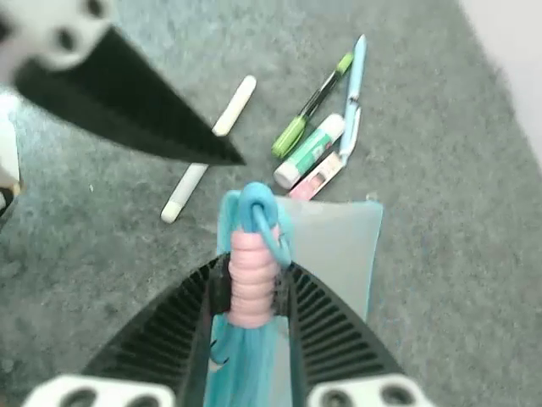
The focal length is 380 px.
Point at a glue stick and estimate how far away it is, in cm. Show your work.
Position in the image: (330, 131)
Opposite edges: (278, 183), (342, 118)
Apparent size = sqrt((342 - 278)^2 + (183 - 118)^2) = 91 px
Actual size: about 8.3 cm
Depth = focal length * actual size / apparent size = 380 * 8.3 / 91 = 34.7 cm
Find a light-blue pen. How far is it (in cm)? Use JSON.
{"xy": [352, 114], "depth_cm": 35.6}
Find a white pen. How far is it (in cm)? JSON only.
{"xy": [195, 173], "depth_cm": 30.0}
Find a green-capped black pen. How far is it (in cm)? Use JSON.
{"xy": [290, 136], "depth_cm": 32.6}
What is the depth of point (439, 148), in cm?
39.1
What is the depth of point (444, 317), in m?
0.353
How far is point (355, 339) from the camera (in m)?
0.092
